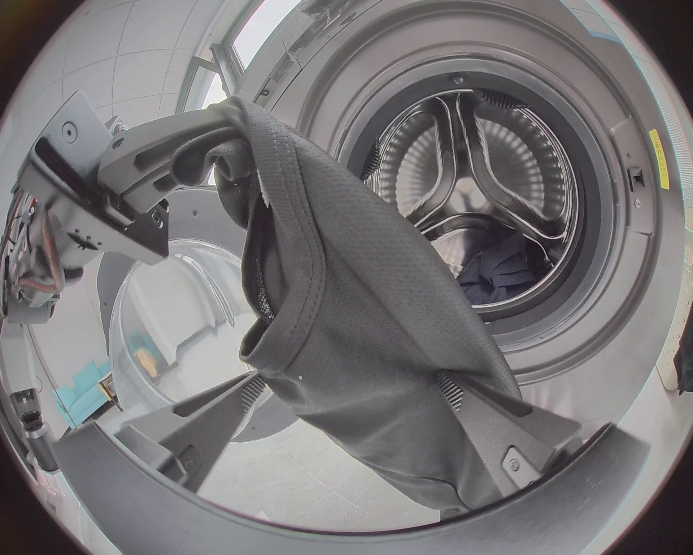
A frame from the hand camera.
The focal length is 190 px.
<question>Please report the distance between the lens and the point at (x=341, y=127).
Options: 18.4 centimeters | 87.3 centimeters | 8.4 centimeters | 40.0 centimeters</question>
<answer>18.4 centimeters</answer>
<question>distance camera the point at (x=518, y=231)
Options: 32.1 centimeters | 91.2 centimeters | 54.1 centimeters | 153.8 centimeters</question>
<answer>32.1 centimeters</answer>
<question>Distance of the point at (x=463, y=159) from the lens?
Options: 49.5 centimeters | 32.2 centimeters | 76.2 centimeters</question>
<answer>32.2 centimeters</answer>
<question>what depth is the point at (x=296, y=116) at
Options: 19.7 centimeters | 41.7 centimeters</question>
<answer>19.7 centimeters</answer>
